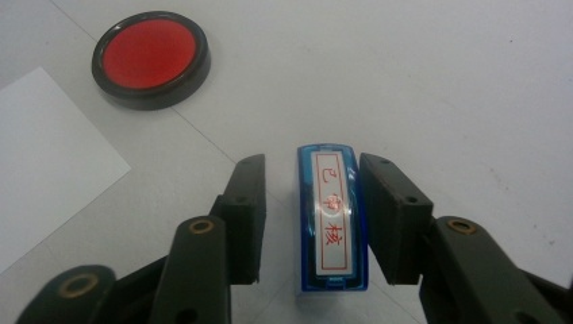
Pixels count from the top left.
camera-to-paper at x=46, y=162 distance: 16.0 cm
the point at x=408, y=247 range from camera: 7.2 cm
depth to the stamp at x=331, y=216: 8.6 cm
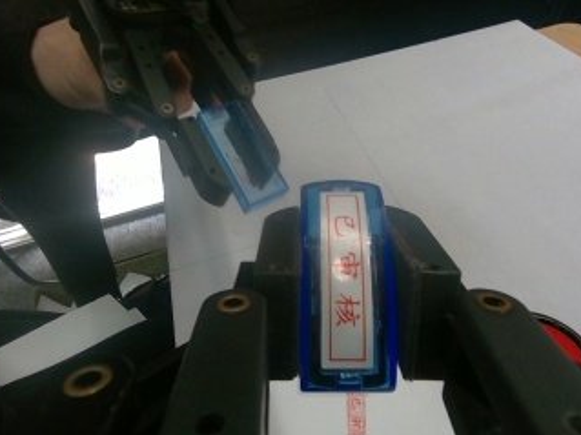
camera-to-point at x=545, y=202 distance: 32.0 cm
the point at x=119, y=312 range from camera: 35.0 cm
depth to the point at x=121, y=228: 132.4 cm
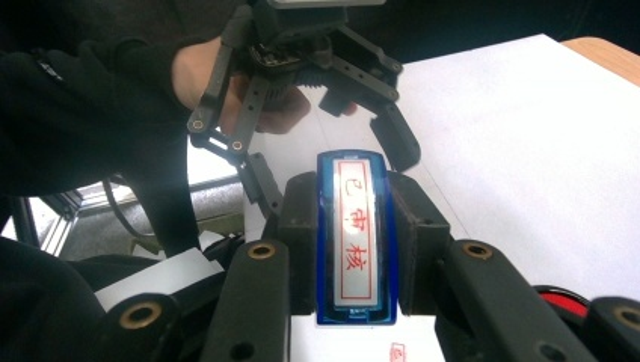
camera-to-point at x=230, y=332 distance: 4.9 cm
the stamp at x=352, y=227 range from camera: 7.9 cm
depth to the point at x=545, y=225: 28.9 cm
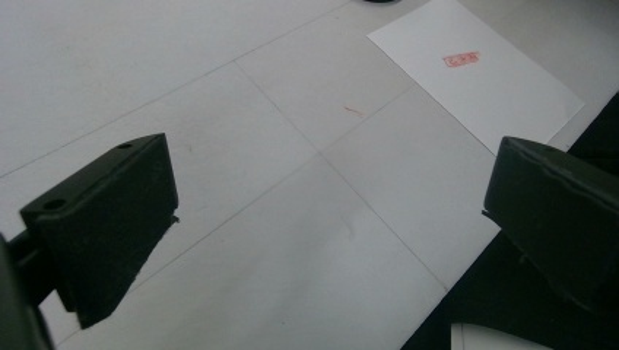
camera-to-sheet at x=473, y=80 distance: 24.4 cm
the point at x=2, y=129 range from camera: 17.7 cm
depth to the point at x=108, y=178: 6.4 cm
